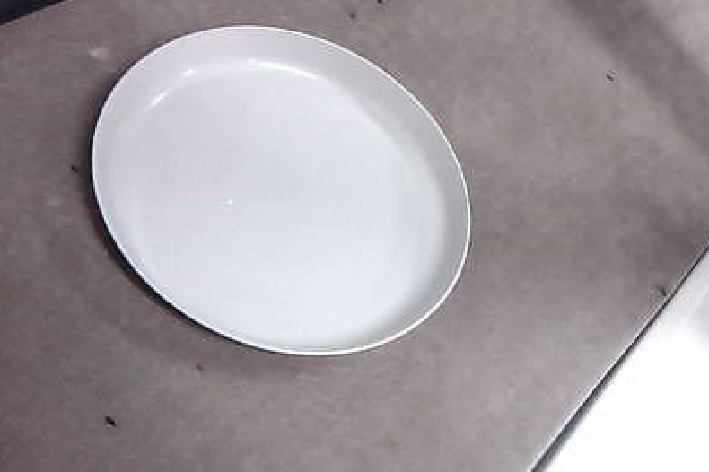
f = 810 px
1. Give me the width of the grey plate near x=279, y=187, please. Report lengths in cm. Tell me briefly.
Edge to edge, the grey plate near x=279, y=187 spans 18.7 centimeters.
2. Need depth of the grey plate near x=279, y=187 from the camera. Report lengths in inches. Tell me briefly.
From where the picture was taken, the grey plate near x=279, y=187 is about 16.4 inches away.
